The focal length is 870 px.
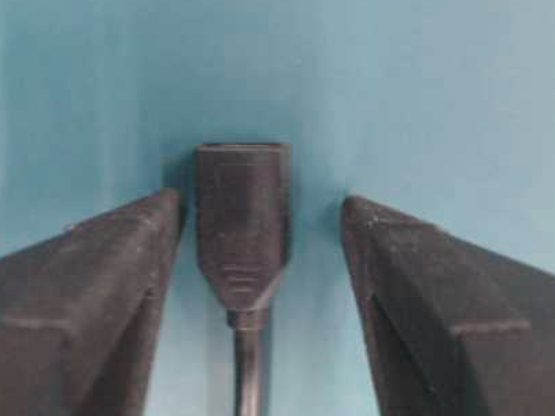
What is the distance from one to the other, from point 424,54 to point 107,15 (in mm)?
62

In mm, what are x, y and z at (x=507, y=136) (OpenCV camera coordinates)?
(45, -14, 174)

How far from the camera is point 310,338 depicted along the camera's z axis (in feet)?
0.59

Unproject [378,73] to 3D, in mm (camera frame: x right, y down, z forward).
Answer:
(20, -26, 171)

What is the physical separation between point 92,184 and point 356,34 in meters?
0.06

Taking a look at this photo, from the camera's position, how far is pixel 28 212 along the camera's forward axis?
174 millimetres

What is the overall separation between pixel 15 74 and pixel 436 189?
0.09 m

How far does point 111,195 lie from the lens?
174 millimetres

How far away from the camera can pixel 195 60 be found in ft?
0.55

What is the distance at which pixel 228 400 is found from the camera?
18.3 cm

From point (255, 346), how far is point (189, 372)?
17mm

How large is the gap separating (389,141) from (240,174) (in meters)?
0.03

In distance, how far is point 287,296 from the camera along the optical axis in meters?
0.18

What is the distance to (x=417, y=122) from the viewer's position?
0.17 meters

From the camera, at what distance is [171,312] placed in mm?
179

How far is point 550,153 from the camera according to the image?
17.5cm

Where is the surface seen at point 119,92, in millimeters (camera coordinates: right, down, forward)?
(-31, -23, 170)

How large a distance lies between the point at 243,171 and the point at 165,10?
1.40 inches
